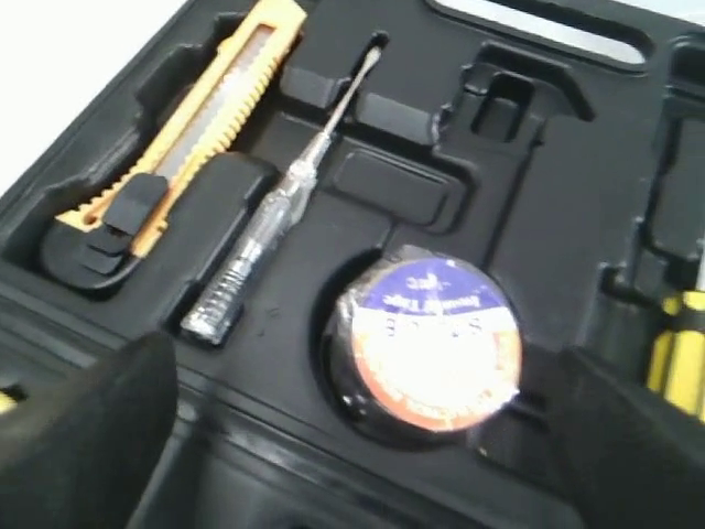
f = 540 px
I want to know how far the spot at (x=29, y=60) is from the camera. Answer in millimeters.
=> 241 millimeters
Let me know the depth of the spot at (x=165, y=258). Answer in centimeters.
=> 17.4 centimeters
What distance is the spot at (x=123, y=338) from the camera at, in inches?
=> 6.2 inches
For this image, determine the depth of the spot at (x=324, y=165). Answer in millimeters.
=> 209 millimeters
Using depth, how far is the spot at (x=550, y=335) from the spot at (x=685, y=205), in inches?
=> 3.1 inches
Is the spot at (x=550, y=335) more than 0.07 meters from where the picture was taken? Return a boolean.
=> true
